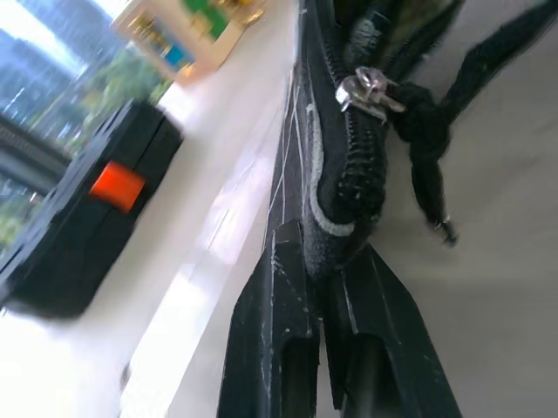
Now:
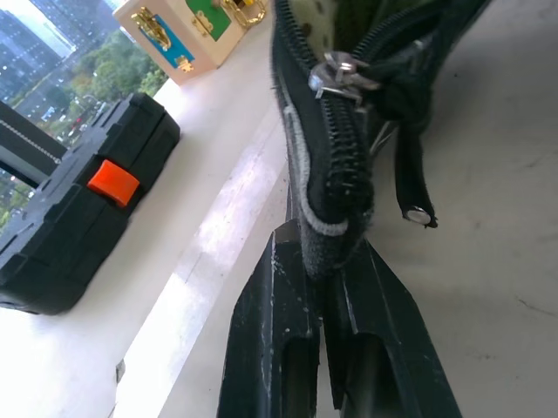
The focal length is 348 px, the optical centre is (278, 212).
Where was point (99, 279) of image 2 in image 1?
[108, 284]
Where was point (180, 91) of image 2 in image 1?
[183, 94]
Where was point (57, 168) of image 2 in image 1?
[64, 176]
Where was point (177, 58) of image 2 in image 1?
[178, 61]
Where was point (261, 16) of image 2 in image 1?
[259, 14]
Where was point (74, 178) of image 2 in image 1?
[78, 184]
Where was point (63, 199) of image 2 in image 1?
[67, 205]
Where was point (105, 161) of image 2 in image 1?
[107, 165]
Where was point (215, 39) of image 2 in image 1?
[215, 39]
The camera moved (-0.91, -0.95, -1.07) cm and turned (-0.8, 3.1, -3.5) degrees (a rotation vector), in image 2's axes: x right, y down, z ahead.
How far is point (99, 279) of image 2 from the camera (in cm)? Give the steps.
In image 1: (108, 284)
Lens distortion: small
Corrected for the turn = (108, 284) rotated by (0.8, -3.1, 3.5) degrees = (80, 270)
Shift in x = 80 - 99 = -19 px
Pixels from centre = 80 - 278 = -198 px
Depth = (focal length × move right - pixels from centre × move ahead) / shift = (348 × (-0.91) - (-198) × (-1.07)) / (-19) = (-316.68 - 211.86) / (-19) = -528.54 / (-19) = 27.8 cm
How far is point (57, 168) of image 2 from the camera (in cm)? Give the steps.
In image 1: (64, 176)
Lens distortion: small
Corrected for the turn = (64, 176) rotated by (0.8, -3.1, 3.5) degrees = (40, 156)
Shift in x = 40 - 57 = -17 px
Pixels from centre = 40 - 278 = -238 px
Depth = (focal length × move right - pixels from centre × move ahead) / shift = (348 × (-0.91) - (-238) × (-1.07)) / (-17) = (-316.68 - 254.66) / (-17) = -571.34 / (-17) = 33.6 cm
